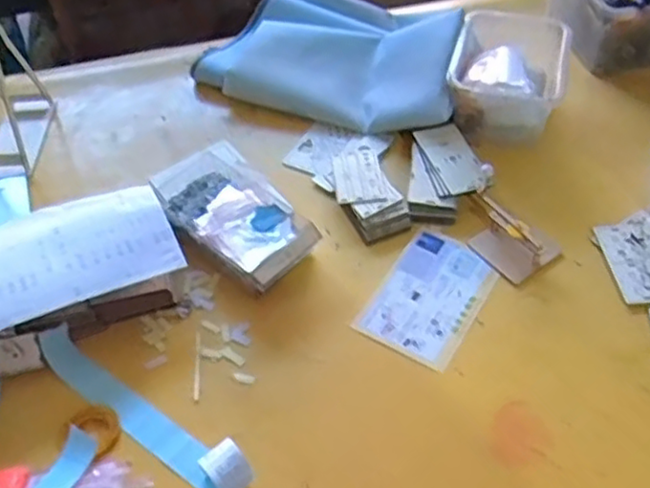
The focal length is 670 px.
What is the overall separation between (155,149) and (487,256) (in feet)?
1.979

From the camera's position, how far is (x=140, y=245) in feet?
2.938

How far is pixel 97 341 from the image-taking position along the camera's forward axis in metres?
0.890

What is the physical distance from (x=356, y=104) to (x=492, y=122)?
260 millimetres

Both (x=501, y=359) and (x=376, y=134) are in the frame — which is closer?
(x=501, y=359)

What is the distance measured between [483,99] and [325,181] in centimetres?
28.1

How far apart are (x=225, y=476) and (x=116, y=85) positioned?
0.836 m

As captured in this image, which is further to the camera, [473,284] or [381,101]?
[381,101]

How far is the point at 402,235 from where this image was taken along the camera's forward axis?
100.3cm

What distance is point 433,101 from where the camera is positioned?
1.078 metres

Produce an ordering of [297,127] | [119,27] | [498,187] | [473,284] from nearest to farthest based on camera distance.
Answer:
[473,284]
[498,187]
[297,127]
[119,27]

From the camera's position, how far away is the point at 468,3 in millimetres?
1541

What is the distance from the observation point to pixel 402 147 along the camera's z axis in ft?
3.734

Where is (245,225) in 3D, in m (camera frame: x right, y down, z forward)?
(-0.113, -0.026, 0.944)

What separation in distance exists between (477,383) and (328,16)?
850 millimetres

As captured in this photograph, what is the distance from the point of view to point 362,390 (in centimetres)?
82.7

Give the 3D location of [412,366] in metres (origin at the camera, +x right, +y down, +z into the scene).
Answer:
(0.111, 0.156, 0.844)

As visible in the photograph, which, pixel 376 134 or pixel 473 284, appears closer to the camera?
pixel 473 284

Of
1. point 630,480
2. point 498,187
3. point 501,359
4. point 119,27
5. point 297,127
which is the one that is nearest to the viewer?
point 630,480

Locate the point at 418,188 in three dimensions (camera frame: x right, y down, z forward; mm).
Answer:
(146, -86, 1036)

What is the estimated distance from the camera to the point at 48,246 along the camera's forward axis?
0.900 meters

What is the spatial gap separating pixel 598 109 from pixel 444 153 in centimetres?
33.1

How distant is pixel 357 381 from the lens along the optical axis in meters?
0.835
